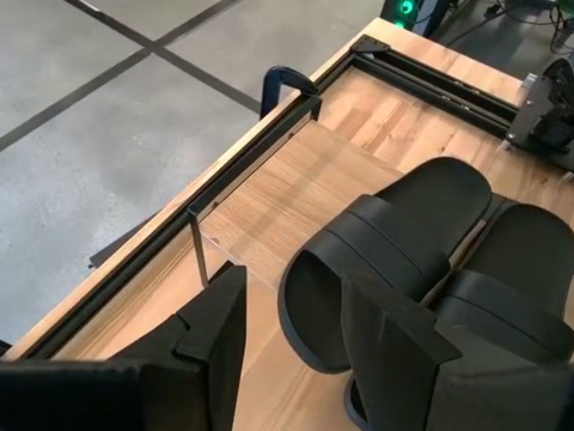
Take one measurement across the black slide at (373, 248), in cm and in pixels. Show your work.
Real size ≈ 9.1 cm
Endpoints: (341, 214), (420, 297)
Apparent size = √((420 − 341)² + (297 − 214)²) = 115 px
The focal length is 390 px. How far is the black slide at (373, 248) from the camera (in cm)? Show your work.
Distance = focal length × real size ÷ apparent size = 390 × 9.1 ÷ 115 = 30.9 cm
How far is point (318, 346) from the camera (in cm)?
29.0
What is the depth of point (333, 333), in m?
0.300
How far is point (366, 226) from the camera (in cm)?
31.3
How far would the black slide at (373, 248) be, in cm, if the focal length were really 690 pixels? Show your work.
Distance = focal length × real size ÷ apparent size = 690 × 9.1 ÷ 115 = 54.6 cm
